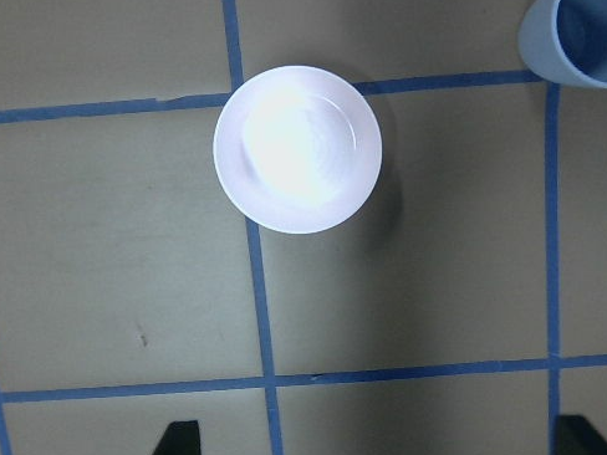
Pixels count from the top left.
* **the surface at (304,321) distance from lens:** 0.479 m
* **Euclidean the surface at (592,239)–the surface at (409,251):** 0.146 m
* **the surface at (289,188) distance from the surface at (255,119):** 0.058 m
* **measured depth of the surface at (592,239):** 0.452 m
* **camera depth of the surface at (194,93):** 0.445 m
